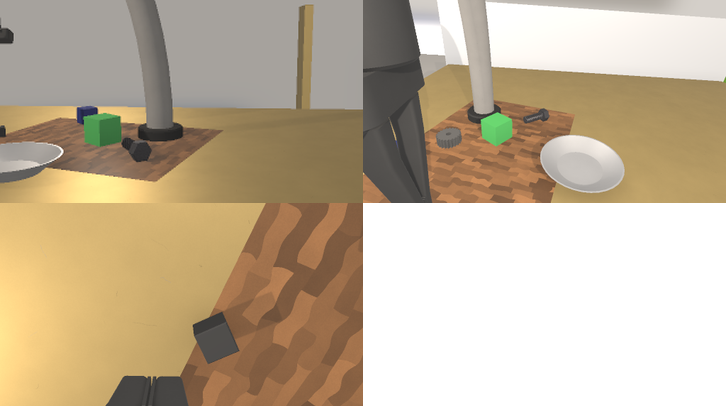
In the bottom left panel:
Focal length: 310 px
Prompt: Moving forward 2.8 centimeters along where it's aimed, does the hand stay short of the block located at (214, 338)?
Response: yes

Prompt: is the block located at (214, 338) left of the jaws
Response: no

